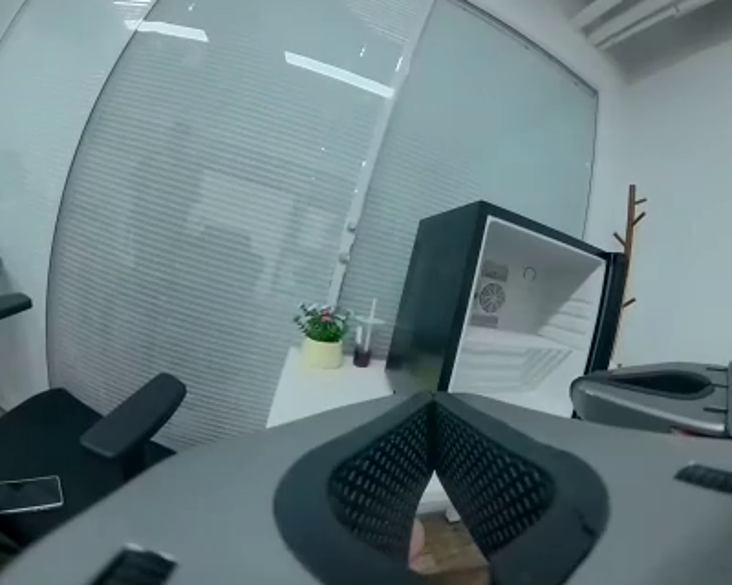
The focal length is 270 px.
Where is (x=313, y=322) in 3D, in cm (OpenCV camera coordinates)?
(-14.8, 8.6, 81.1)

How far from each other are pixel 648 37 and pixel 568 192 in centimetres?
147.9

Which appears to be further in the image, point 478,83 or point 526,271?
point 478,83

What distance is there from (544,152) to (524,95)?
0.287 meters

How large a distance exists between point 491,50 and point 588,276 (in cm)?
110.2

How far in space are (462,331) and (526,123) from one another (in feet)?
3.503

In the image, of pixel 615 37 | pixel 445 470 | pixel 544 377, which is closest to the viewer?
pixel 445 470

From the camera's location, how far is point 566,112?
943 millimetres

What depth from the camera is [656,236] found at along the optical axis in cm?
83.0

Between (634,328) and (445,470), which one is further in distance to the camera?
(634,328)

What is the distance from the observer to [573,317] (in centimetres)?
58.3

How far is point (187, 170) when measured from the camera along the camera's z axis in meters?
0.821

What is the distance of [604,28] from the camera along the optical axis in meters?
0.738

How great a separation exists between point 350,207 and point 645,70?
2.028 metres

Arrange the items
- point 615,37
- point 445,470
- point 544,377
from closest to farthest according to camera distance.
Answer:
point 445,470, point 544,377, point 615,37

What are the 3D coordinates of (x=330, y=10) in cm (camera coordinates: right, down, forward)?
(-21.3, -105.9, 76.1)

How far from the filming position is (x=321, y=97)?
32.55 inches

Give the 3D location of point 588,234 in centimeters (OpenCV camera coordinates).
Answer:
(107.1, -25.9, 103.8)

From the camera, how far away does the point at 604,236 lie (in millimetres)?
1051

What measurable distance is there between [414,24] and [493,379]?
4.472ft

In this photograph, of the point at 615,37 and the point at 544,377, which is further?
the point at 615,37

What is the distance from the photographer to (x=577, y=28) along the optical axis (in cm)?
84.3

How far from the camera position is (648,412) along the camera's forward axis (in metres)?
0.095
